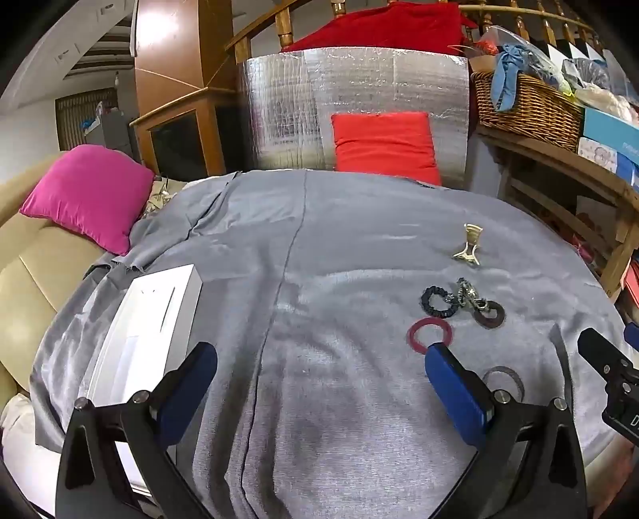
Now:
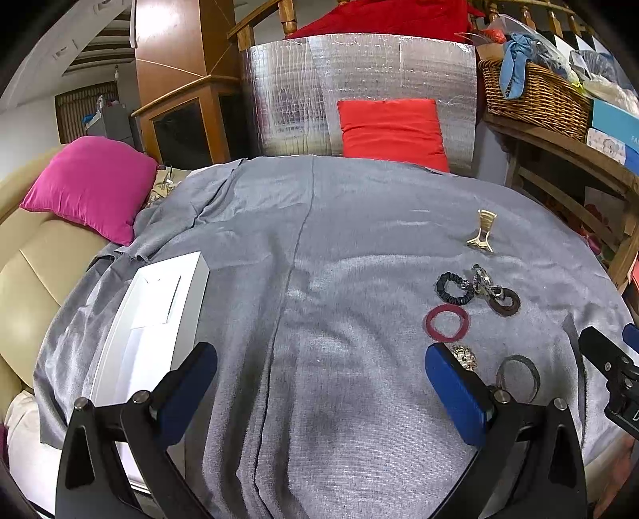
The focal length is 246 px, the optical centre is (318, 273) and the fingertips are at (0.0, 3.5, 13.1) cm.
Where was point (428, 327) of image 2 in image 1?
[412, 340]
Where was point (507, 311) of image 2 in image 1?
[491, 324]
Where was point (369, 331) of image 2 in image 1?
[354, 343]
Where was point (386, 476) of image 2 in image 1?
[368, 483]
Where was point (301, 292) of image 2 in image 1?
[290, 304]
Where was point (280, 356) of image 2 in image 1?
[268, 366]
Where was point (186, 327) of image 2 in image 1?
[179, 337]
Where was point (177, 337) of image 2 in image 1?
[170, 346]
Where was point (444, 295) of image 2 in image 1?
[428, 308]
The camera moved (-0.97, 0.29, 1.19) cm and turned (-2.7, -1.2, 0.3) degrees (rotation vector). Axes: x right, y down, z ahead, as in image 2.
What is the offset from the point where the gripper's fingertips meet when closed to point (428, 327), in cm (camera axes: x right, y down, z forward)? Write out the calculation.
In image 1: (412, 340)
Lens distortion: too large to triangulate
Estimated depth ≈ 25.3 cm
Right of the camera ≈ 12.4 cm
Down from the camera ≈ 6.1 cm
From the fingertips = (right, down, depth) − fingertips = (12.4, 6.1, 25.3) − (0.0, 3.5, 13.1) = (12.4, 2.6, 12.2) cm
Between the fingers? no
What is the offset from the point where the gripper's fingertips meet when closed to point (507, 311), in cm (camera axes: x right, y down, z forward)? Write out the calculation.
In image 1: (491, 324)
Lens distortion: too large to triangulate
Estimated depth ≈ 23.8 cm
Right of the camera ≈ 23.6 cm
Down from the camera ≈ 4.8 cm
From the fingertips = (right, down, depth) − fingertips = (23.6, 4.8, 23.8) − (0.0, 3.5, 13.1) = (23.6, 1.3, 10.7) cm
Between the fingers? no
